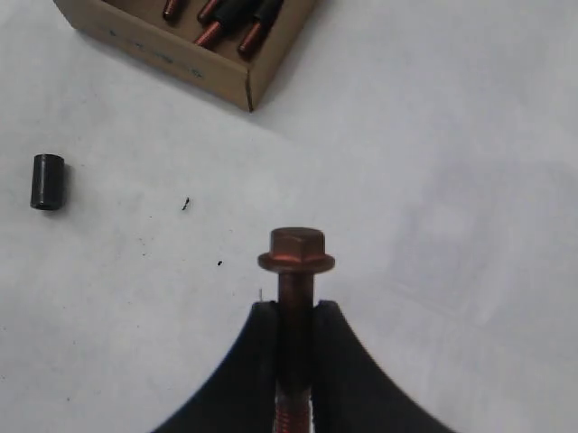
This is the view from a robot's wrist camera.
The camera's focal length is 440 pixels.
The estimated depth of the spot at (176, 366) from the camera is 27.0 centimetres.
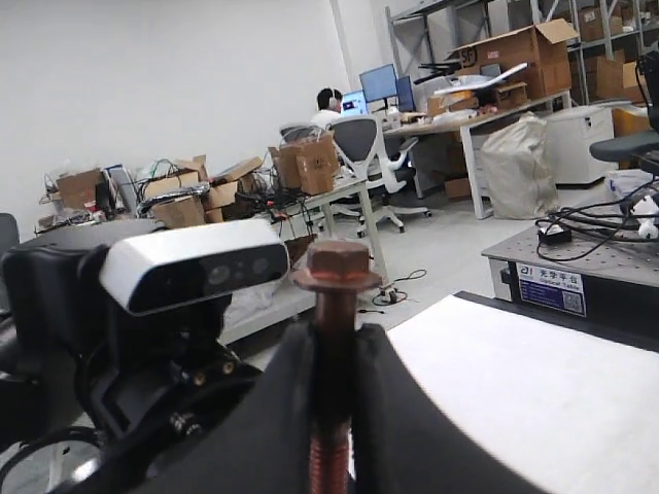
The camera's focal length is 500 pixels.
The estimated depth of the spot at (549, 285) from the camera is 81.4 centimetres.
